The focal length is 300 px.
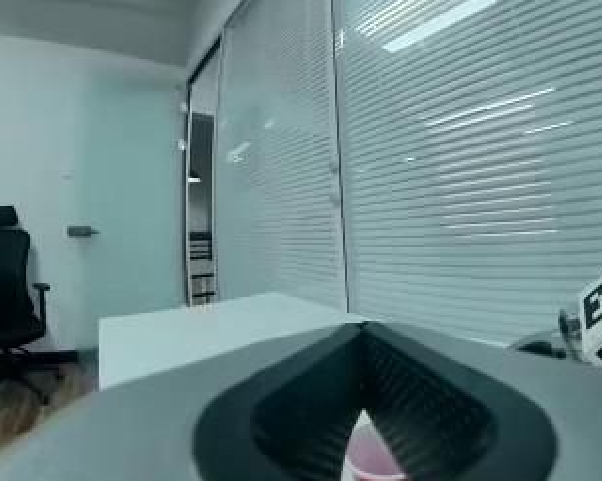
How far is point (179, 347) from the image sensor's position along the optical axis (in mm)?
729

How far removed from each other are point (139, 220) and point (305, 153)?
2012 millimetres

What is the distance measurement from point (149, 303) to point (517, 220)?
272.7cm

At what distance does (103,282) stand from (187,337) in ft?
6.539

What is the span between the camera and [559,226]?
41.4cm

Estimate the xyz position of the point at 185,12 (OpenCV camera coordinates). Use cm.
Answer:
(-132.1, -229.0, 250.9)

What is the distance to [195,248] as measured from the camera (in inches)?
107.58

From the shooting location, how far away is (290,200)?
3.630ft

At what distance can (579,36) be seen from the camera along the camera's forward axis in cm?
30.9

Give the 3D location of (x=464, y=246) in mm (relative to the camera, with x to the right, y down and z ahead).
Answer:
(348, 22, 580)

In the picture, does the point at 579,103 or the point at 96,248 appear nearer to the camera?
the point at 579,103

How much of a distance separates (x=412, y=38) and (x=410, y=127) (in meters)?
0.248

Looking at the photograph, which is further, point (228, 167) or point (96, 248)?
point (96, 248)

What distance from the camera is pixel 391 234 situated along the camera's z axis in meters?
0.743

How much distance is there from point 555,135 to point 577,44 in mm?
186

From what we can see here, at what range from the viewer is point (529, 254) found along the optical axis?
0.466 meters

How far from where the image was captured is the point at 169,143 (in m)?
2.550

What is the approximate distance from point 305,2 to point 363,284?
1115mm

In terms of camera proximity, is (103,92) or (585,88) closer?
(585,88)

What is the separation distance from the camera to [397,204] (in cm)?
71.7

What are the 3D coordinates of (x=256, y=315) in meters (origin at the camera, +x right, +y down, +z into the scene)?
(-0.145, 0.244, 0.979)

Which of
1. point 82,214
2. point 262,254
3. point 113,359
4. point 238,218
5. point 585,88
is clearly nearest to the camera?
point 585,88

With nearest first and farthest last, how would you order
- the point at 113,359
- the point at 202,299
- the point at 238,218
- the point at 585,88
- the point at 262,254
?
the point at 585,88
the point at 113,359
the point at 262,254
the point at 238,218
the point at 202,299
